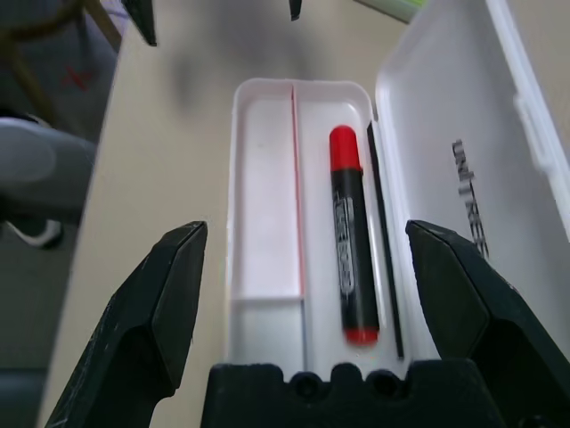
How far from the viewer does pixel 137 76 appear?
0.768 feet

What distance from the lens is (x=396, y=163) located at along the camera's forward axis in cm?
19.4

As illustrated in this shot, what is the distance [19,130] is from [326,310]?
332 millimetres

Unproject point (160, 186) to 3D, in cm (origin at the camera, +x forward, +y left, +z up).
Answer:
(20.6, 7.0, 1.5)

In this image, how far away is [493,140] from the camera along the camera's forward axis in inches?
5.23

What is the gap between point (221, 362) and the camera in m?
0.173

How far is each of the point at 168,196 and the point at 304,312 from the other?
0.331ft

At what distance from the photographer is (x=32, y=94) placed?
3.011ft

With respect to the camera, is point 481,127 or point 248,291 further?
point 248,291

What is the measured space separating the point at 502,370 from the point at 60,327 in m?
0.188

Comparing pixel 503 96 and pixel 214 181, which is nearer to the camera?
pixel 503 96

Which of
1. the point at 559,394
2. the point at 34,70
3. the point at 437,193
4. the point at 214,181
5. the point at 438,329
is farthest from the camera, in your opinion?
the point at 34,70

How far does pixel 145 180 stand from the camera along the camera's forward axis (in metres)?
0.207

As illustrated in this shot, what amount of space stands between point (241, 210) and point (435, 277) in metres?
0.120

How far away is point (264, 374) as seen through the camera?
6.3 centimetres

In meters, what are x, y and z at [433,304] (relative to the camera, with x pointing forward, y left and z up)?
(0.102, -0.045, -0.027)

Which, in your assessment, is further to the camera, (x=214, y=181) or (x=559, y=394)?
(x=214, y=181)

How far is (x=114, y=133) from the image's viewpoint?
217 mm

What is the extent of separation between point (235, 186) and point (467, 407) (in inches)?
6.49

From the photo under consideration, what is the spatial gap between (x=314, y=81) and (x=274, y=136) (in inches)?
1.89

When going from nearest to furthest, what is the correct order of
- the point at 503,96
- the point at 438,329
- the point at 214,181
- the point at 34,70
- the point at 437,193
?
the point at 438,329, the point at 503,96, the point at 437,193, the point at 214,181, the point at 34,70

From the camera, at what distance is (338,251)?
0.190 m

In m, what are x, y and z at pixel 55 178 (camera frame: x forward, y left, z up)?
(0.344, 0.221, 0.034)
